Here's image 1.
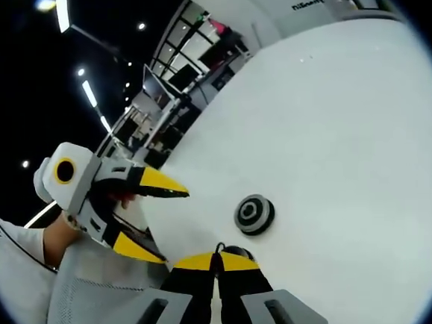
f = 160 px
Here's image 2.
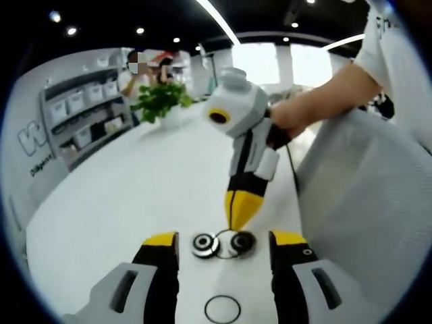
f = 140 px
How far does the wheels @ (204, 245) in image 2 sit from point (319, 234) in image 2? Just about 182 millimeters.
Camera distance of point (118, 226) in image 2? Close to 233 millimeters.
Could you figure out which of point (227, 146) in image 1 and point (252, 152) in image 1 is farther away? Point (227, 146) in image 1 lies farther out.
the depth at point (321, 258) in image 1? It's 89 millimeters away.
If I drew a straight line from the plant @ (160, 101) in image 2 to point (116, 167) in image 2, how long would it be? The distance is about 417 millimeters.
